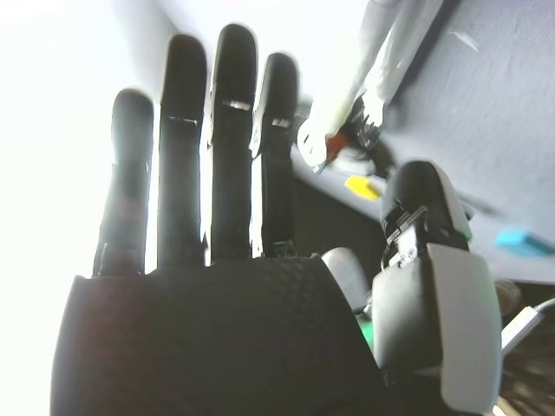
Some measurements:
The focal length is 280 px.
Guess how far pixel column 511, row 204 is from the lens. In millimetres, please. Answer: 266 millimetres
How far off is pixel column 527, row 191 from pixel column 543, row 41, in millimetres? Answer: 158 millimetres
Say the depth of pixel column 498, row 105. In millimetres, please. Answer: 165 millimetres
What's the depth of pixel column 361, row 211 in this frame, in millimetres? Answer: 736 millimetres
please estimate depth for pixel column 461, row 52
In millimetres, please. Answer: 146 millimetres
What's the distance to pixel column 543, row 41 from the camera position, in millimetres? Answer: 115 millimetres
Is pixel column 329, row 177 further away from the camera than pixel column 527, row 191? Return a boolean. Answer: true
